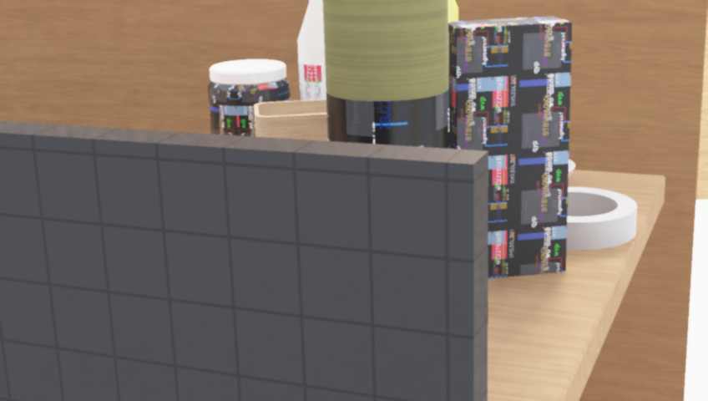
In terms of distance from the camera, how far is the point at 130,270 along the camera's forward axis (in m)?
0.451

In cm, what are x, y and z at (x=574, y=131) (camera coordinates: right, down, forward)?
(28.9, -9.0, 142.7)

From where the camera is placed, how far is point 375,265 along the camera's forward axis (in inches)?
16.06

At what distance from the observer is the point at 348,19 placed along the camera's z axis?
2.395 feet

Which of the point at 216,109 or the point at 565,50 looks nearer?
the point at 565,50

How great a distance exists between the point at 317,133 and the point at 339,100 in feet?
0.929

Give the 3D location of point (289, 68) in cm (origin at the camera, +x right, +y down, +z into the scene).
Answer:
(-9.2, -18.9, 155.5)

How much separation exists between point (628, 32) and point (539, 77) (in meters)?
0.611

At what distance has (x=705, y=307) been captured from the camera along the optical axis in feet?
9.228

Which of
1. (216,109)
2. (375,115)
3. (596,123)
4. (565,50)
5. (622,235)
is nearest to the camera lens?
(375,115)

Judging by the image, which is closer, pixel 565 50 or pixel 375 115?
pixel 375 115

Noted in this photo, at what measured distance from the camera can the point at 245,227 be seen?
42.5cm

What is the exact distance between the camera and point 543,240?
0.841 metres

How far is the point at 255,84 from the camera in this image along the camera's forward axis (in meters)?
1.153

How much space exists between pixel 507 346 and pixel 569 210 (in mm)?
294

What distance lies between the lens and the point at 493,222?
2.724ft

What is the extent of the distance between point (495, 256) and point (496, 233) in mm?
18

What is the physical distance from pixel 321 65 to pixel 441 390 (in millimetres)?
759

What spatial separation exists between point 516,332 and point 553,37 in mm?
220

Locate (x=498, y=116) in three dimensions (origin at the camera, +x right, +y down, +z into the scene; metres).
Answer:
(0.107, -0.062, 0.808)

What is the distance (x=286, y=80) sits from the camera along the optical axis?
1.186 meters

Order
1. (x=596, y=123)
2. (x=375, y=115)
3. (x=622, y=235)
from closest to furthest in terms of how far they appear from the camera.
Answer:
(x=375, y=115) < (x=622, y=235) < (x=596, y=123)

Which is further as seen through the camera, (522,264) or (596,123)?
(596,123)
